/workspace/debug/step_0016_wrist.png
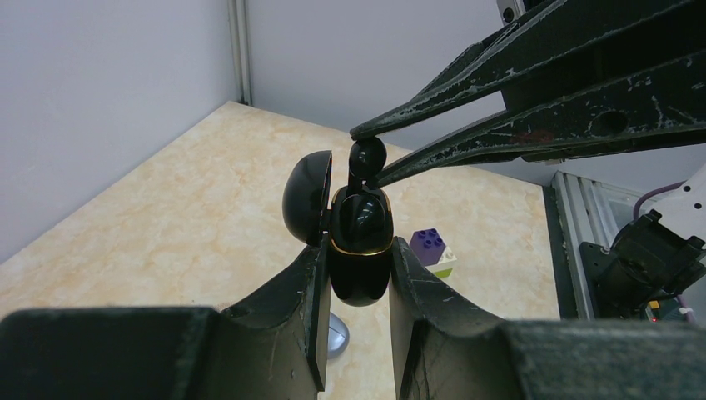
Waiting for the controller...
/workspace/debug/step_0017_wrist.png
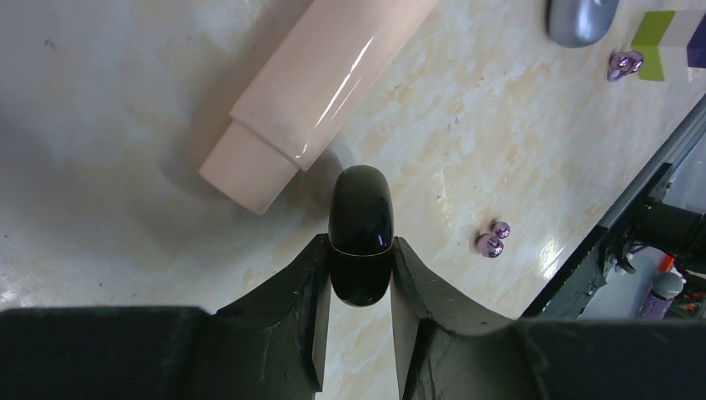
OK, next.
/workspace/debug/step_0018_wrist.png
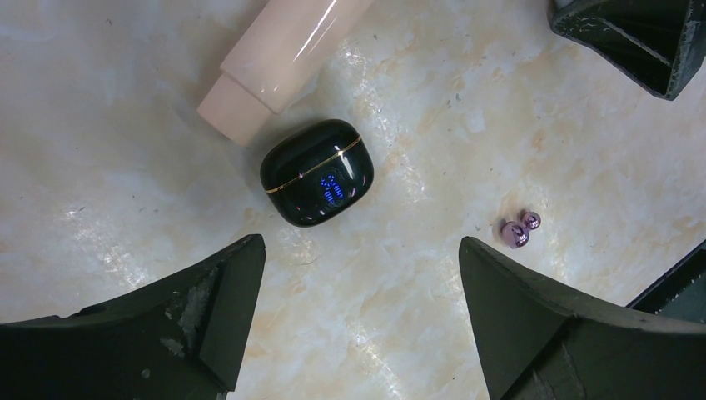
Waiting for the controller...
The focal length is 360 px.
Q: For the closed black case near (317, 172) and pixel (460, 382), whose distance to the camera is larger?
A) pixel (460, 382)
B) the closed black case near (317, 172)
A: A) pixel (460, 382)
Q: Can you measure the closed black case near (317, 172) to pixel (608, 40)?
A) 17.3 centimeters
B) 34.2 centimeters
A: A) 17.3 centimeters
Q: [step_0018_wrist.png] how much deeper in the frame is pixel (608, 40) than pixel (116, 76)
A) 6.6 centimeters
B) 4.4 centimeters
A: B) 4.4 centimeters
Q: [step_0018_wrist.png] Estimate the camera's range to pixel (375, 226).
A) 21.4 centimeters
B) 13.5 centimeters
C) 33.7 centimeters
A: A) 21.4 centimeters
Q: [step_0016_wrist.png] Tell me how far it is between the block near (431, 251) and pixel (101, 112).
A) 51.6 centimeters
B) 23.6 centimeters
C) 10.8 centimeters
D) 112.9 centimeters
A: A) 51.6 centimeters
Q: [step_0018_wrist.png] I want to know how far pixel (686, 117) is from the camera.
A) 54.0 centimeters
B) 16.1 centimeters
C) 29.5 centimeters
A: C) 29.5 centimeters
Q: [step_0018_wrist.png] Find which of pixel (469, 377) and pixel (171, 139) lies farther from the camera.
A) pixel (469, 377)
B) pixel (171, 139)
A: A) pixel (469, 377)
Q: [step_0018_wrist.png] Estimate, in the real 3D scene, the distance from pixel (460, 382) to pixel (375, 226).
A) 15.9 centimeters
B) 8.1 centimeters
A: A) 15.9 centimeters
